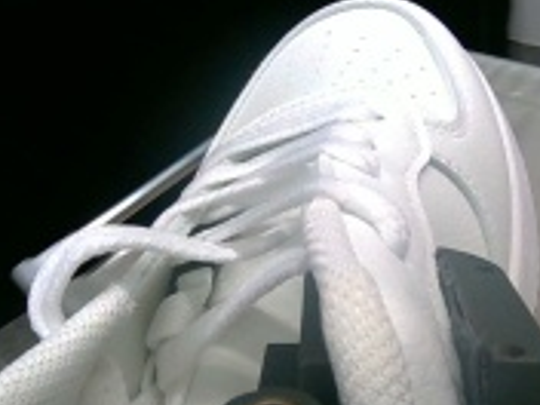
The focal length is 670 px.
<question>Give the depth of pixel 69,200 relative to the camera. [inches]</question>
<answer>49.4</answer>
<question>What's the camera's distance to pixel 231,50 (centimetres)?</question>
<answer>133.3</answer>
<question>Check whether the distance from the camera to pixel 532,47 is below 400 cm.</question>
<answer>Yes</answer>
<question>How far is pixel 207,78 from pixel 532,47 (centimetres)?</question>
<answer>101.8</answer>
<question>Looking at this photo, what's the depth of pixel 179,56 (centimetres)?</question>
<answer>127.3</answer>
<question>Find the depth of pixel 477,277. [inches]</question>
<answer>3.8</answer>
